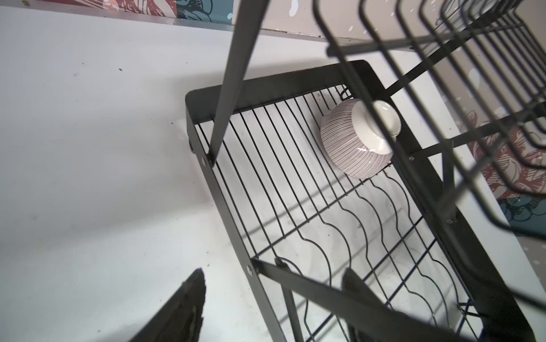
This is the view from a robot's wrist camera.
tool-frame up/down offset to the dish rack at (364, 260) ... Down: 12.6 centimeters.
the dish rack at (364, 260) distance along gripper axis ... 10.9 centimeters.
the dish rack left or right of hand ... Right.
